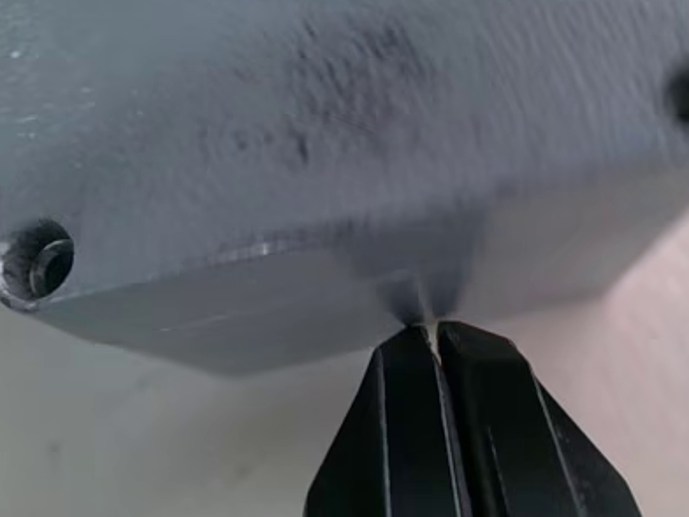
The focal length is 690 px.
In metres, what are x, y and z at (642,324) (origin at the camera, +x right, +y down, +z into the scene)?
(0.055, 0.012, 0.123)

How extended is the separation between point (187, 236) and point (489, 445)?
3.6 cm

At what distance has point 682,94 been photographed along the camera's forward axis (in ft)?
0.207

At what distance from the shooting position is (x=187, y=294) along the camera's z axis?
2.94 inches

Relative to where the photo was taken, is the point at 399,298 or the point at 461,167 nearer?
the point at 461,167

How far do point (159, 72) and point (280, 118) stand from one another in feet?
0.051

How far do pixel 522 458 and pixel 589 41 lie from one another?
40 millimetres

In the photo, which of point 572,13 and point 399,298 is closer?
point 572,13

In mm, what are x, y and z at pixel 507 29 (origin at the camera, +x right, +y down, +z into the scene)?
(16, -22, 67)

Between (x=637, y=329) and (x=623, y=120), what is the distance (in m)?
0.071

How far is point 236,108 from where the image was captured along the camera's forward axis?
7.2 cm

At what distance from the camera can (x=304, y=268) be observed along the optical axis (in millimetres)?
72

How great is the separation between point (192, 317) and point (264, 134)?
26 millimetres

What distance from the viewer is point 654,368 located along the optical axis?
12.0 centimetres

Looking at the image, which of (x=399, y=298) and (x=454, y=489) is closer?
(x=454, y=489)

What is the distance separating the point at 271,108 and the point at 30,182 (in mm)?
28

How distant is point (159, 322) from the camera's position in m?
0.084

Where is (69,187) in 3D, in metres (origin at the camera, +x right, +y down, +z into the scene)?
(-0.029, -0.007, 0.075)

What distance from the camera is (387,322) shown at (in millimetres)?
103

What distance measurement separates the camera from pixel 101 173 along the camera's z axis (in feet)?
0.243

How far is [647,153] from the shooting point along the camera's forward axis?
6.2cm
